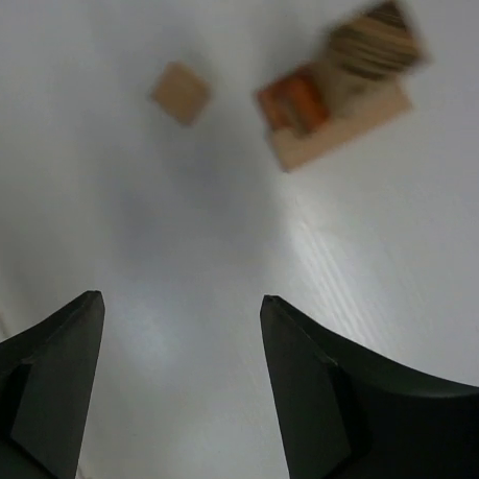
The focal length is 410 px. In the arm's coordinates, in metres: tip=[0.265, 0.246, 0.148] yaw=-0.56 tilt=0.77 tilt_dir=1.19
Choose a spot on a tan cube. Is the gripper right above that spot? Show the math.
Tan cube: at (182, 91)
Spot straight below the gripper: (216, 254)
Gap right in the image ~ -0.024 m
Gap up in the image ~ 0.118 m
Image right, in the arm's axes = (cos(yaw), sin(yaw)) = (cos(-0.56), sin(-0.56)) = (0.847, -0.531)
Image up, in the arm's axes = (-sin(yaw), cos(yaw)) = (0.531, 0.847)
Move = gap right * image right + gap up * image up = -0.024 * (0.847, -0.531) + 0.118 * (0.531, 0.847) = (0.042, 0.113) m
Target = tip + move = (0.265, 0.246) + (0.042, 0.113) = (0.307, 0.359) m
Length of the move = sqrt(0.042**2 + 0.113**2) = 0.121 m
Lined up (within 0.02 m)? 0.121 >= 0.02, so no
